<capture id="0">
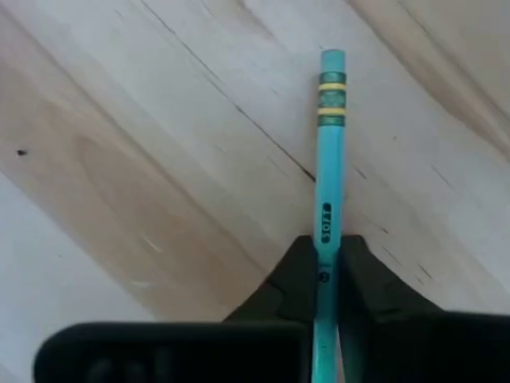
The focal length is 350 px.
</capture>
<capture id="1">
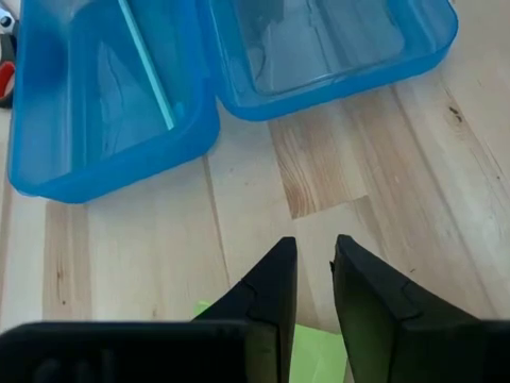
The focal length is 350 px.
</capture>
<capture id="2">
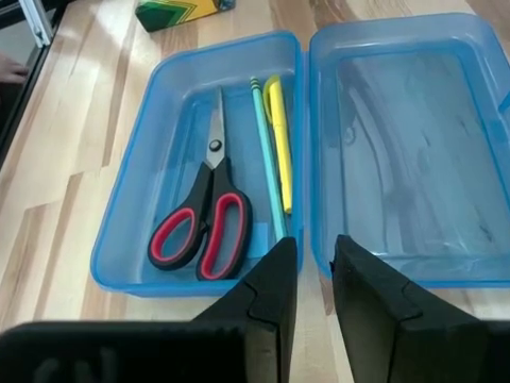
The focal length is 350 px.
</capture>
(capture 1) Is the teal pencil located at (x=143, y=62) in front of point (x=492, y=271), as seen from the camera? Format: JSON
{"answer": false}

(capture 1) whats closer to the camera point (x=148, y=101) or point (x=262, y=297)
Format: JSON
{"answer": "point (x=262, y=297)"}

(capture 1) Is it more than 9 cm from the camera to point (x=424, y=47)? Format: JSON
{"answer": true}

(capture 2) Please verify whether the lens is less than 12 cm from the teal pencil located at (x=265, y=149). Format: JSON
{"answer": false}

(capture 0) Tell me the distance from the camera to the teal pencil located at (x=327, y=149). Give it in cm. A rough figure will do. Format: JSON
{"answer_cm": 9}

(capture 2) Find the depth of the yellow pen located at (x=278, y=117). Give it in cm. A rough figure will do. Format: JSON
{"answer_cm": 28}

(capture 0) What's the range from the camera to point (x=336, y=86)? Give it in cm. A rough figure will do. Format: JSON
{"answer_cm": 9}

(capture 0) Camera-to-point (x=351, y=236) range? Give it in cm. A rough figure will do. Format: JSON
{"answer_cm": 10}

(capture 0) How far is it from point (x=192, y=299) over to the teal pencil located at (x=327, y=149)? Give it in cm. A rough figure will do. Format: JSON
{"answer_cm": 6}

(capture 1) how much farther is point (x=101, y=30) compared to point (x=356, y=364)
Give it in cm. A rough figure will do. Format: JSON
{"answer_cm": 23}

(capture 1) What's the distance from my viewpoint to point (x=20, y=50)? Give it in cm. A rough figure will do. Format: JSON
{"answer_cm": 27}

